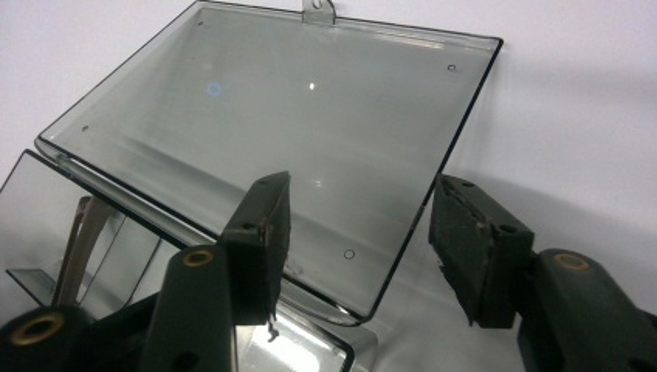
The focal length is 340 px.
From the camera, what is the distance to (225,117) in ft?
0.601

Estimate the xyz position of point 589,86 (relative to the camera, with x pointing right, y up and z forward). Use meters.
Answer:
(0.098, 0.037, 0.125)

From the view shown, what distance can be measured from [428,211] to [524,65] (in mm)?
71

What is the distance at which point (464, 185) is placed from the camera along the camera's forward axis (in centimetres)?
9.3

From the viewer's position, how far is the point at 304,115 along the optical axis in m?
0.165

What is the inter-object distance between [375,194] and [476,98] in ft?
0.186

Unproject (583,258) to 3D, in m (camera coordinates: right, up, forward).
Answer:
(0.051, -0.015, 0.067)

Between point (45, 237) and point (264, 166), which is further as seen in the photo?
point (45, 237)

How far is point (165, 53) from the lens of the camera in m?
0.217

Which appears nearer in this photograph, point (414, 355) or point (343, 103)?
point (414, 355)

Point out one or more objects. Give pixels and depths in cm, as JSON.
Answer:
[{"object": "lid", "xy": [295, 117], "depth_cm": 16.7}]

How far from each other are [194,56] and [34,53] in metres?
0.179

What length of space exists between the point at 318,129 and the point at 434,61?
0.060 meters

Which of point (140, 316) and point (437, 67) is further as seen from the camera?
point (437, 67)

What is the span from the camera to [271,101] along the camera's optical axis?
0.573ft

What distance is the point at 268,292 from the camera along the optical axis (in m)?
0.074

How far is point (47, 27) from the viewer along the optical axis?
28.3 centimetres

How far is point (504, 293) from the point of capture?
7.0 cm
